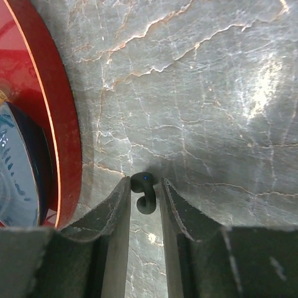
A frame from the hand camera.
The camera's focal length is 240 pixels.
dist the tiny black comma-shaped earbud located at <146, 192> to the spot at pixel <90, 10>? No need to be exact.
=> Around 12 cm.
what depth is the spot at pixel <100, 214> at
No need to be exact.
=> Around 9 cm.
What distance is the tiny black comma-shaped earbud located at <146, 192> from the camera at? No need to be exact.
=> Around 15 cm.
Using depth, how far is the spot at pixel <224, 137> from the spot at pixel <259, 192>? No need to be exact.
=> Around 3 cm.
